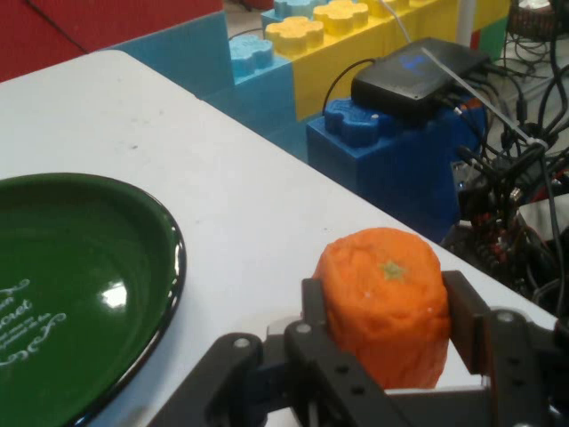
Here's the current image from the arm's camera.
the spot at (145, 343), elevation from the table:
33 mm
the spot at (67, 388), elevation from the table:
0 mm
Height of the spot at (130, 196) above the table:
33 mm
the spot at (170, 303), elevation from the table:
32 mm
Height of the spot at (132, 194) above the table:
34 mm
